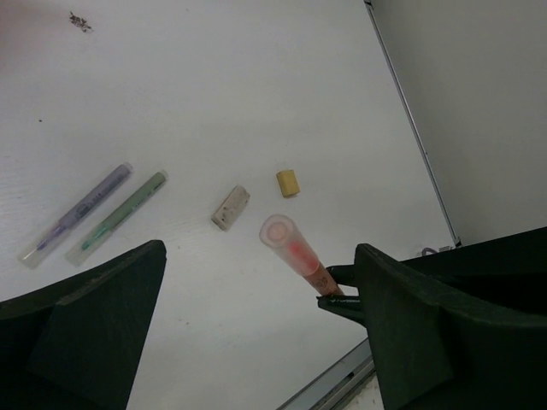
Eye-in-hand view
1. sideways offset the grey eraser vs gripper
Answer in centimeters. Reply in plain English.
Measured left/right from the fingertips, the grey eraser sits 3.4 centimeters left.
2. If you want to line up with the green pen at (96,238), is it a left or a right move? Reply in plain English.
The lateral correction needed for the green pen is to the left.
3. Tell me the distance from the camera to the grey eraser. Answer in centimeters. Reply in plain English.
The z-distance from the camera to the grey eraser is 37.0 centimeters.
